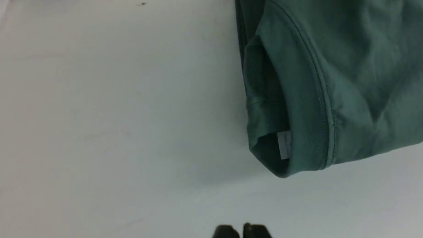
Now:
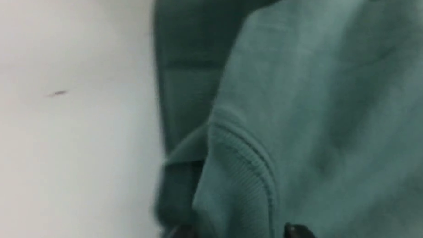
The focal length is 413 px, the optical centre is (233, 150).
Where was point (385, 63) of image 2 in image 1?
out of view
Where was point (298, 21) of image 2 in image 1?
out of view
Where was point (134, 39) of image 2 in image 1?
out of view
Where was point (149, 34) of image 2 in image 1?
out of view
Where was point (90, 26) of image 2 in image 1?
out of view
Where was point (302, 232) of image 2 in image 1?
on the gripper
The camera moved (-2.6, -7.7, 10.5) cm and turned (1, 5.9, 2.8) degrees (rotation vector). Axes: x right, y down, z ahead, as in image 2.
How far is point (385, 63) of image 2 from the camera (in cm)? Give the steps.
Match in image 1: out of view, so can't triangulate
Estimated depth ~ 18.9 cm
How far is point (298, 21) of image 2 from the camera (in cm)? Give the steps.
Match in image 1: out of view, so can't triangulate
Estimated depth ~ 17.8 cm
